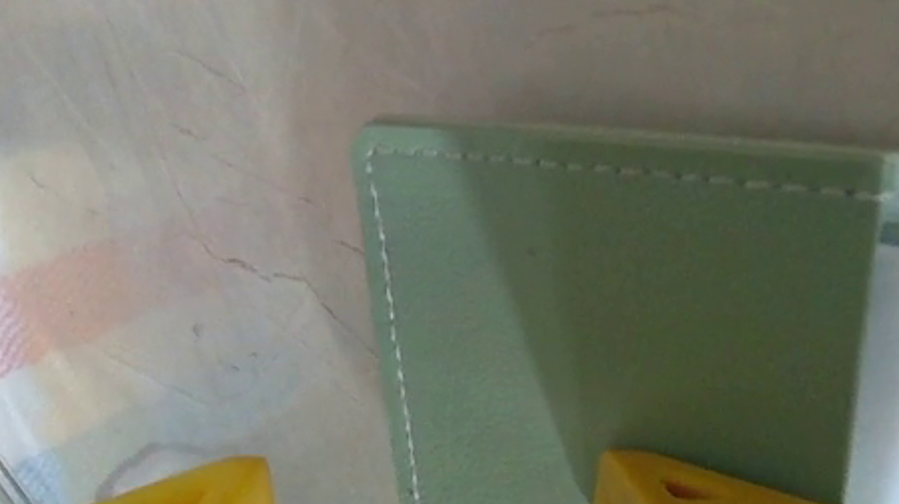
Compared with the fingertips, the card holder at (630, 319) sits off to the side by 2.2 centimetres right.
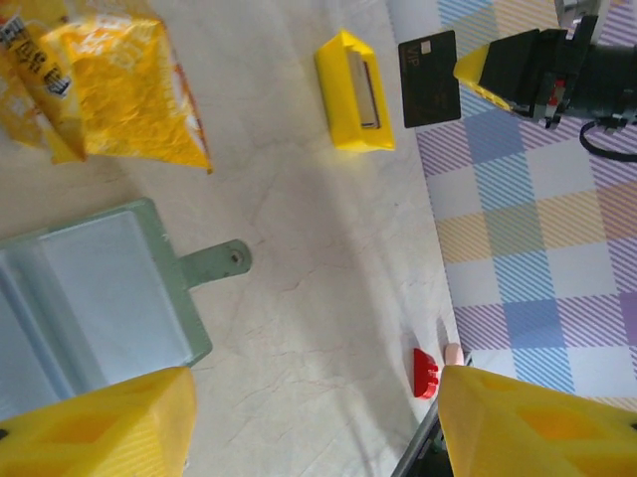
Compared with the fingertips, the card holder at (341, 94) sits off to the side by 3.2 centimetres right.
